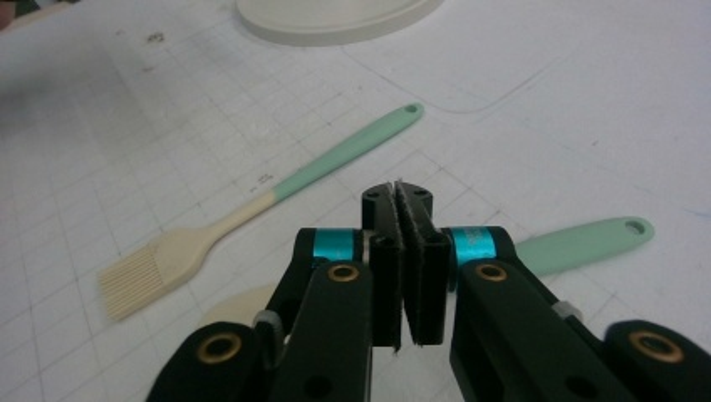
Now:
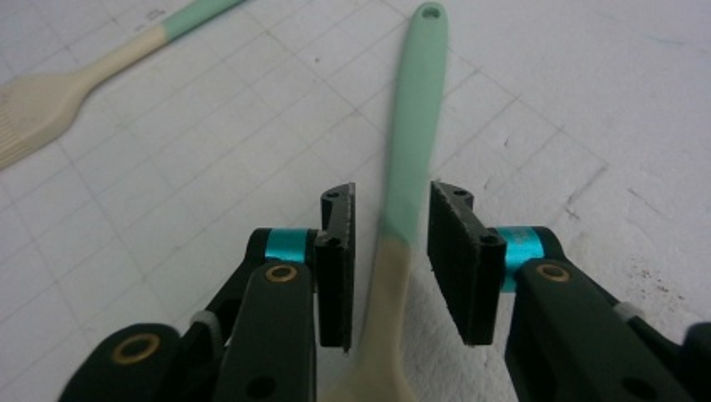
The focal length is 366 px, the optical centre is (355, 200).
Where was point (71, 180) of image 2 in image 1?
[196, 319]
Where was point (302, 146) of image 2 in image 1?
hidden
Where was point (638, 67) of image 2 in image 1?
[681, 239]
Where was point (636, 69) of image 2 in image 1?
[680, 240]
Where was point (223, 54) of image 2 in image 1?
[319, 214]
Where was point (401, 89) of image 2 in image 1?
hidden
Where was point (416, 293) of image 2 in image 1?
out of view
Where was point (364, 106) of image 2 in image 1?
hidden
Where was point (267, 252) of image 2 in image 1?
on the gripper
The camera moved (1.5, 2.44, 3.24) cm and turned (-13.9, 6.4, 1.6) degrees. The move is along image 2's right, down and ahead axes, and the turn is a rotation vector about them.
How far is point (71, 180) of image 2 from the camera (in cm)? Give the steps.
Match in image 1: (196, 319)
Lens distortion: small
Corrected for the turn = (196, 319) rotated by (13.9, -6.4, -1.6) degrees = (156, 235)
Shift in x = 156 - 71 = 85 px
Pixels from centre = 156 - 355 = -199 px
Depth = (focal length * move right - pixels from centre * move ahead) / shift = (366 * 1.5 - (-199) * 3.24) / 85 = (549 - (-644.76)) / 85 = 1193.76 / 85 = 14.0 cm
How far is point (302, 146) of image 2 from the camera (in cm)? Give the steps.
Match in image 1: hidden, so can't triangulate
Estimated depth ≈ 13.6 cm
